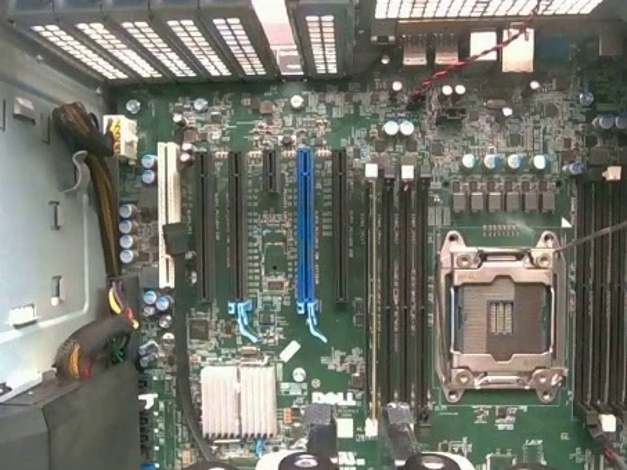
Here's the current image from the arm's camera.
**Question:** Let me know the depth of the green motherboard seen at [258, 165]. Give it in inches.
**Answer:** 13.2 in

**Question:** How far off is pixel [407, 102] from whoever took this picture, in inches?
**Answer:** 12.8 in

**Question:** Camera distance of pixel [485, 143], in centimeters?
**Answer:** 32.7 cm

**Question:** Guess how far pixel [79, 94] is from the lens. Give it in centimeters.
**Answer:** 31.1 cm

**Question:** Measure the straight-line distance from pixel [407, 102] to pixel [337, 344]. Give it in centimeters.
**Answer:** 15.2 cm

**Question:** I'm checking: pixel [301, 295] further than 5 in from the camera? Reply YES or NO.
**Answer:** YES

